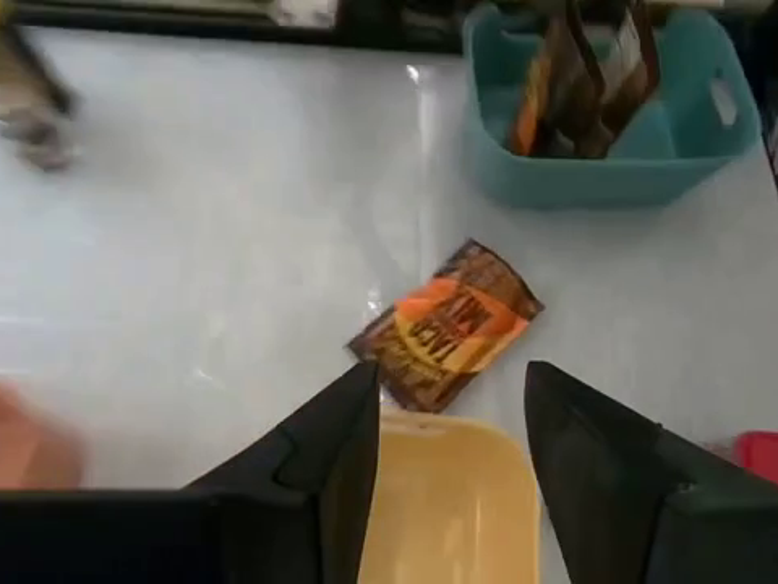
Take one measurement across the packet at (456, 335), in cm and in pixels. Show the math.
Real span ≈ 7.4 cm
Endpoints: (414, 290), (486, 368)
Apparent span = √((486 − 414)² + (368 − 290)²) = 106 px
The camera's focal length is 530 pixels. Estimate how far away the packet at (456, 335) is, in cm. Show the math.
Distance = focal length × real span / apparent span = 530 × 7.4 / 106 = 37.0 cm
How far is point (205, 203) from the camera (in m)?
0.407
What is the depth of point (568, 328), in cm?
39.2
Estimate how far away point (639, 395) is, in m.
0.377
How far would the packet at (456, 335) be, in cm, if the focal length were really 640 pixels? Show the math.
Distance = focal length × real span / apparent span = 640 × 7.4 / 106 = 44.7 cm
